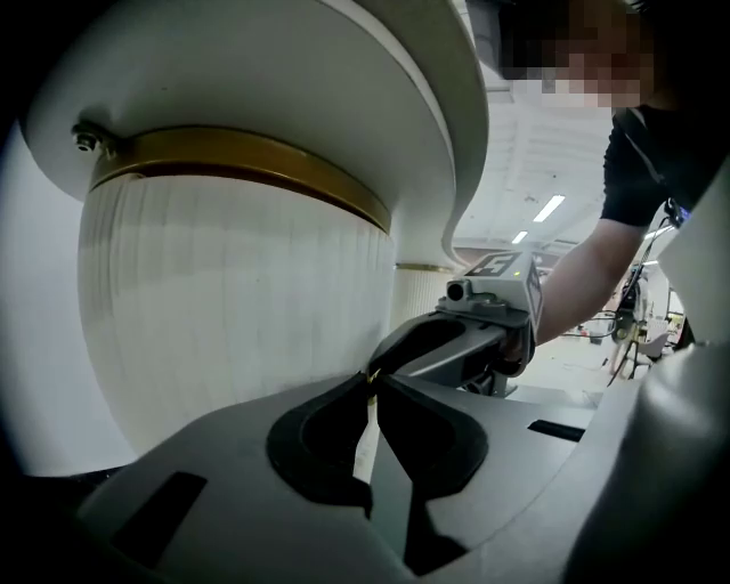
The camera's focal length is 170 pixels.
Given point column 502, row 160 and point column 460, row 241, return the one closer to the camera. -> point column 502, row 160
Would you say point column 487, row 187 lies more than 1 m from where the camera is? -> Yes
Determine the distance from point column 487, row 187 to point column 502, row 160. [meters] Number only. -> 0.81
